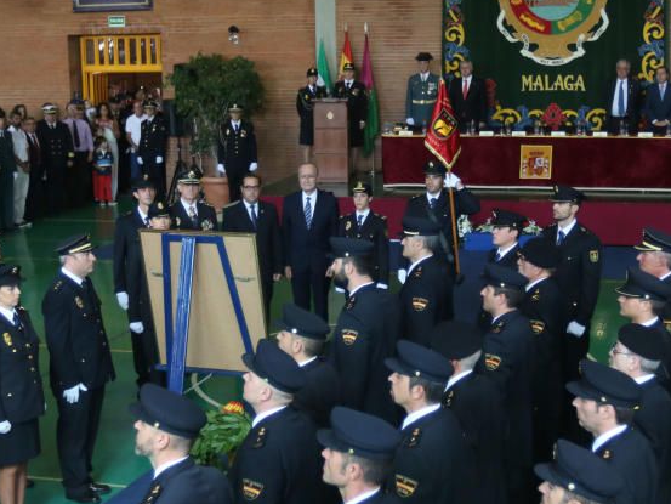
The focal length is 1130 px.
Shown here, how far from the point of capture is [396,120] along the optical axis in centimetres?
1854

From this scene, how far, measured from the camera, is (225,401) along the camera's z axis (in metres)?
8.95

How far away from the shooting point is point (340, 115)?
53.9ft

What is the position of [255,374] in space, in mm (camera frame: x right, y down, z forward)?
(-325, 497, 4617)

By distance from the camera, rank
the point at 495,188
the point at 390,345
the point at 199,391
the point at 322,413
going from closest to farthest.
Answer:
the point at 322,413 < the point at 390,345 < the point at 199,391 < the point at 495,188

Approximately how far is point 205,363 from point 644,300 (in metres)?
3.49

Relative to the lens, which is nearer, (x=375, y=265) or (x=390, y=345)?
(x=390, y=345)

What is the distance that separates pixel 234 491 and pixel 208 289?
3567 mm

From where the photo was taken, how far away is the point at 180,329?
26.4 ft

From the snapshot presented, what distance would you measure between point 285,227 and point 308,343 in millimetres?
4651

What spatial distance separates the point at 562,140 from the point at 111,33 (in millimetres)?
8692

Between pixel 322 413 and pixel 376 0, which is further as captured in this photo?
pixel 376 0

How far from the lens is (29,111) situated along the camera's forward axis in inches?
797

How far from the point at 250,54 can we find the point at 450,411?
14767 mm

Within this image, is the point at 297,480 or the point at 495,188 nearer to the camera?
the point at 297,480

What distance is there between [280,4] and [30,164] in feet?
15.8

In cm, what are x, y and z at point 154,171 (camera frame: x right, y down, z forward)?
(-299, -133, 1872)

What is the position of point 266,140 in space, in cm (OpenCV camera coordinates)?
(-118, -191, 1925)

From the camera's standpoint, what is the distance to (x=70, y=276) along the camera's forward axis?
701 cm

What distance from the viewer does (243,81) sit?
18047mm

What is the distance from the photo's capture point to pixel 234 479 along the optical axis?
4587mm

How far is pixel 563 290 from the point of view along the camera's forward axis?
26.1ft

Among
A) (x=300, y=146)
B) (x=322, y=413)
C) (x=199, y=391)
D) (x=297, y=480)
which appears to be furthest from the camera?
(x=300, y=146)
